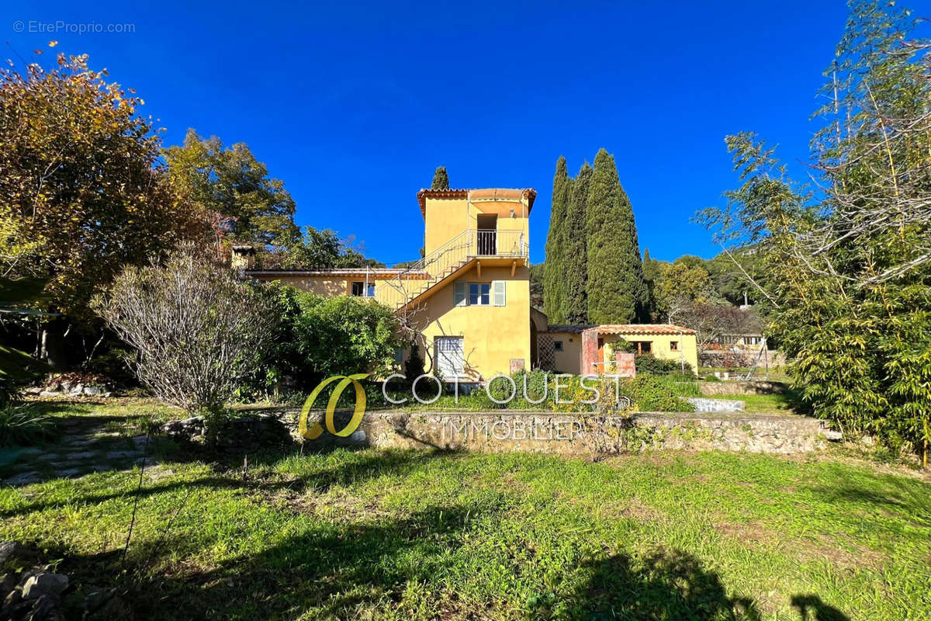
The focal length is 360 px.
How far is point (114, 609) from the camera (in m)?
2.29
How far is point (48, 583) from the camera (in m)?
2.16
